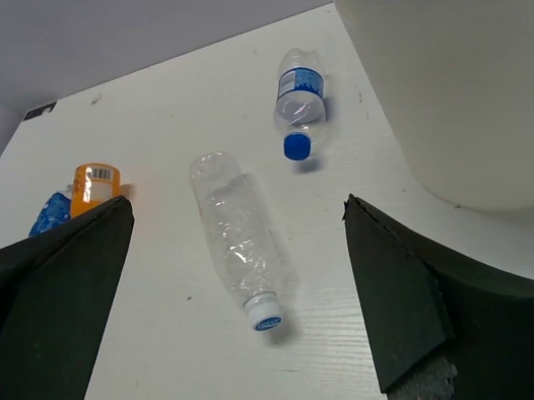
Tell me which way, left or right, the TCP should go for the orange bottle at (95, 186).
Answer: left
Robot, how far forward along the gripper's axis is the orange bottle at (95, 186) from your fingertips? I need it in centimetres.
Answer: approx. 23.6 centimetres
